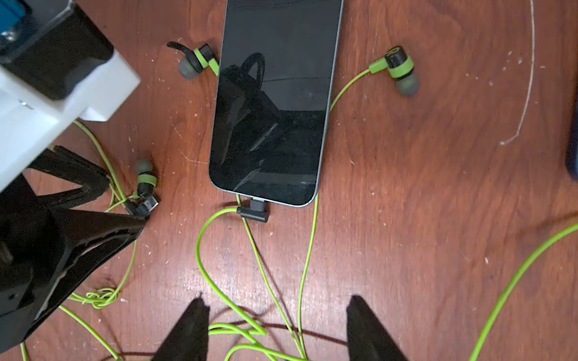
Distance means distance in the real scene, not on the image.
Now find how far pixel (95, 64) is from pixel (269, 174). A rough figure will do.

102 millimetres

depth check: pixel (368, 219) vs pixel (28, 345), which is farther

pixel (28, 345)

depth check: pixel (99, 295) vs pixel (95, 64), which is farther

pixel (99, 295)

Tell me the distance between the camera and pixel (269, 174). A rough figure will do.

182 millimetres

